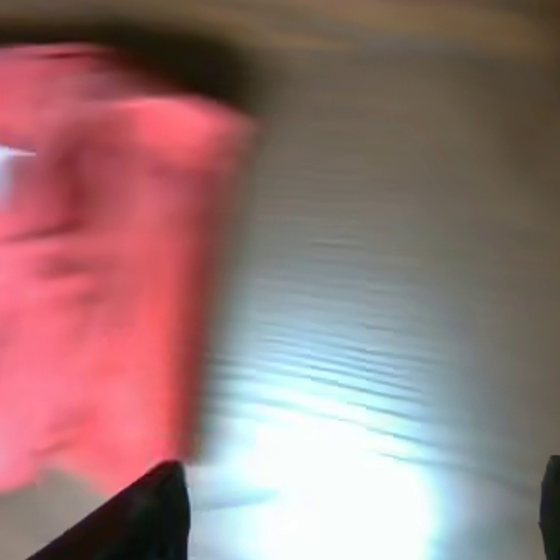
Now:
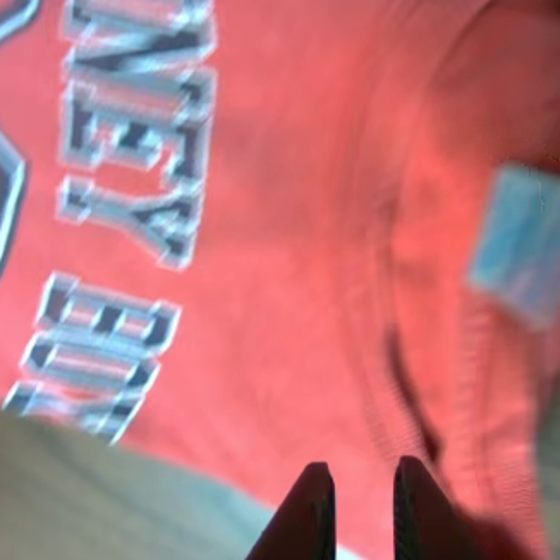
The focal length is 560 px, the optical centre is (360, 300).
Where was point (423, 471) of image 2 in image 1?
on the gripper
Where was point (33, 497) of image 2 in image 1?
out of view
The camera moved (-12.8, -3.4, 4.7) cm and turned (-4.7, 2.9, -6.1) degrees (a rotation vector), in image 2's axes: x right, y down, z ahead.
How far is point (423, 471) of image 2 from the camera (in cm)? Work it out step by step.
Same point in image 1: it moves with the camera, so can't triangulate
Depth: about 8.6 cm
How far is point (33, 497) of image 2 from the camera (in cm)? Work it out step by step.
Same point in image 1: out of view, so can't triangulate
Depth: about 26.8 cm
